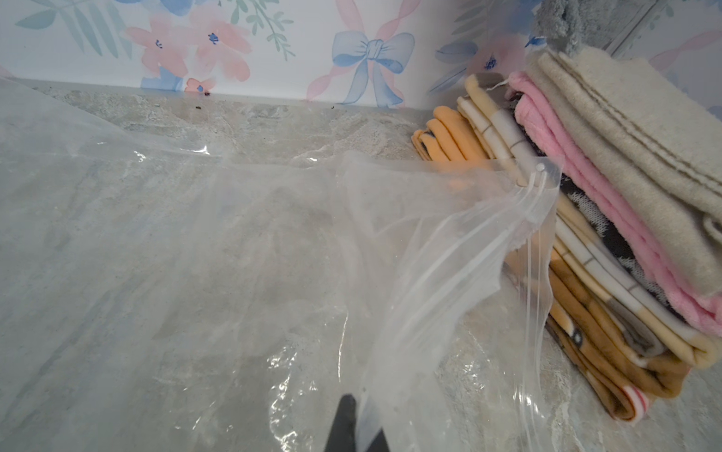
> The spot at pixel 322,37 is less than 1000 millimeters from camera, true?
yes
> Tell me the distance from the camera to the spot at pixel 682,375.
That's 301 millimeters.
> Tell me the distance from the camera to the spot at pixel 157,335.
Its depth is about 242 millimeters.
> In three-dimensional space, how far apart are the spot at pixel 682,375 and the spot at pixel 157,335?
Somewhere around 479 millimeters.
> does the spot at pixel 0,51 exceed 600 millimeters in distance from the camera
no
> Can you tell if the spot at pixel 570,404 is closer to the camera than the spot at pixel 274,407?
no
